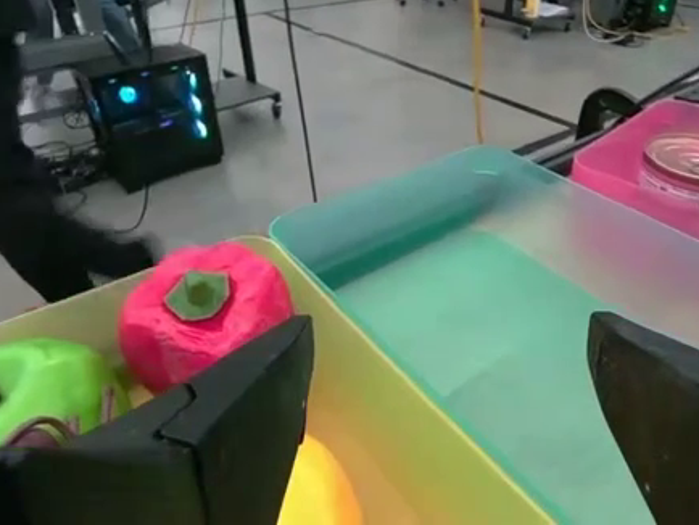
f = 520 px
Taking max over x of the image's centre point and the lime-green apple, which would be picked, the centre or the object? the centre
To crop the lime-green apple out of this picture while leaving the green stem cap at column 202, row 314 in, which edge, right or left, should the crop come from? left
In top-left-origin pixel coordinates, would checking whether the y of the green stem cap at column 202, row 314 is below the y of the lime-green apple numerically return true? yes
